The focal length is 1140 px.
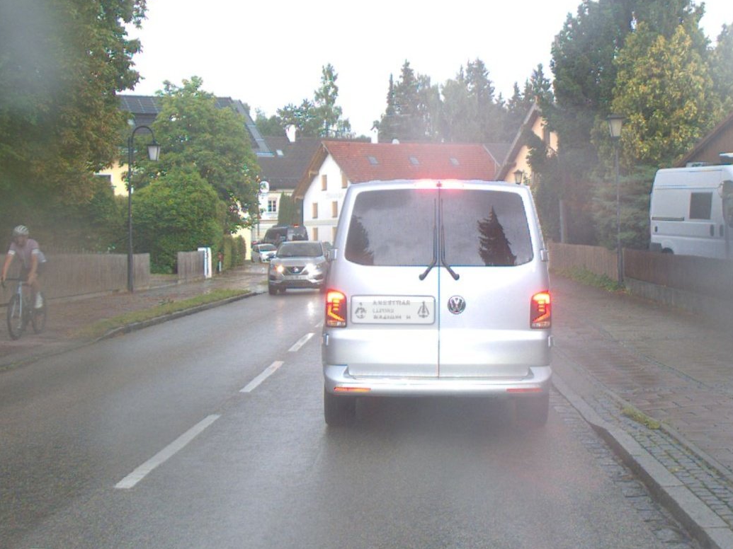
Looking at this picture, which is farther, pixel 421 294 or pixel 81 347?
pixel 81 347

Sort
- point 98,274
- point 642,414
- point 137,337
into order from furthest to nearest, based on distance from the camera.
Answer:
point 98,274 → point 137,337 → point 642,414

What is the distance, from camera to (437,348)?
8.65m

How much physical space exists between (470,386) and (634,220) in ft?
69.2

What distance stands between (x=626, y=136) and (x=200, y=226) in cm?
2371

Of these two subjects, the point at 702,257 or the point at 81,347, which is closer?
the point at 81,347

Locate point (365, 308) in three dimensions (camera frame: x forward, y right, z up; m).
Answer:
(8.74, 0.00, -0.25)

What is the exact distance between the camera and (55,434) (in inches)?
366

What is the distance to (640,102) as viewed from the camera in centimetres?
3065

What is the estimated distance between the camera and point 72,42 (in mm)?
23556

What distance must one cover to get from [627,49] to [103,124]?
16.0m

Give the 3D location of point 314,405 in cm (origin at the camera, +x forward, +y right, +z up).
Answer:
(858, -38, -93)

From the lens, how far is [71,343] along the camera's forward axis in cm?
1784

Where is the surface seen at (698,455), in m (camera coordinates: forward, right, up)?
(7.53, 2.21, -1.15)

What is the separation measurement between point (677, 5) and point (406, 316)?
25.1 m

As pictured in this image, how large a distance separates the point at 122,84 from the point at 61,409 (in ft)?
64.5

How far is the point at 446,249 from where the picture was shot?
8.73 meters

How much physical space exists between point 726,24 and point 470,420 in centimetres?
2700

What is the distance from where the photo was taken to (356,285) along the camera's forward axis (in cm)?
873

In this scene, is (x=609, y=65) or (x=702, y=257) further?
(x=609, y=65)

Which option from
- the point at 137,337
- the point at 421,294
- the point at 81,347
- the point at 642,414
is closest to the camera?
the point at 421,294

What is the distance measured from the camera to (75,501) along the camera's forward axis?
671cm

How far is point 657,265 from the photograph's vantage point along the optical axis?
24257 mm
